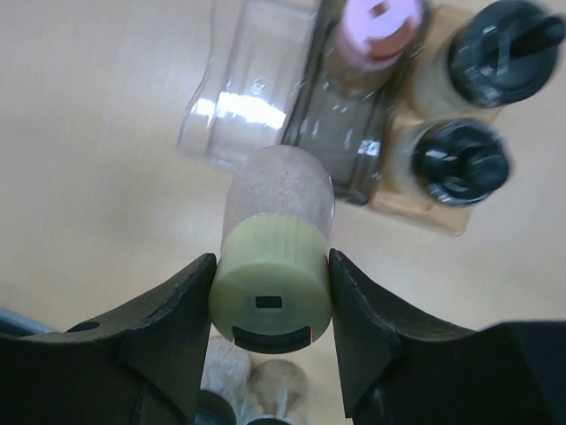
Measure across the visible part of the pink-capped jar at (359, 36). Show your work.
Real size ≈ 4.5 cm
Opposite edges: (337, 25), (399, 56)
Size in pixels = √((399 - 337)² + (56 - 25)²) = 69 px
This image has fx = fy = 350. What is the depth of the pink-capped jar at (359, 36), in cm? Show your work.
Depth = focal length · real size / size in pixels = 350 · 4.5 / 69 = 22.8 cm
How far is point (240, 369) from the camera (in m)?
0.362
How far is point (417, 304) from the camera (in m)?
0.355
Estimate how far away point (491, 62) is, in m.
0.209
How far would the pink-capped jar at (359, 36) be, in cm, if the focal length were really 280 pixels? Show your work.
Depth = focal length · real size / size in pixels = 280 · 4.5 / 69 = 18.3 cm
